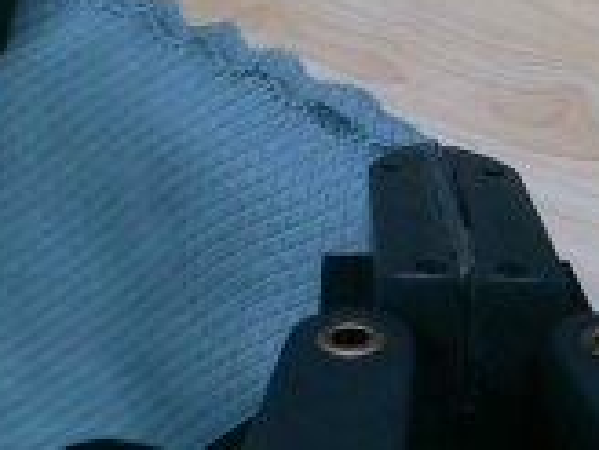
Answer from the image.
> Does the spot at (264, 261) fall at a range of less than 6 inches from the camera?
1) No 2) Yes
2)
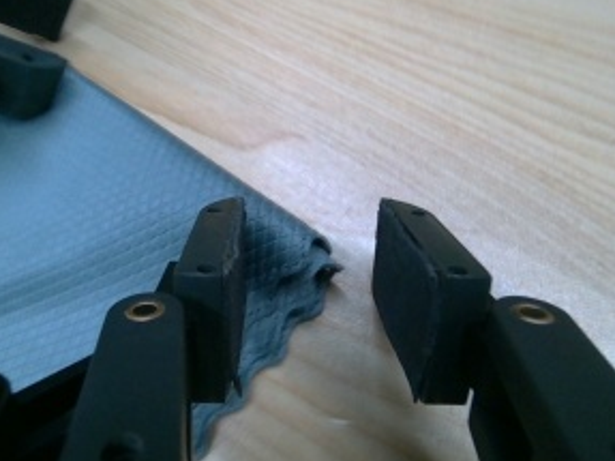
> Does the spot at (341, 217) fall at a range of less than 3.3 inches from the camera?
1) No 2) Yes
1)
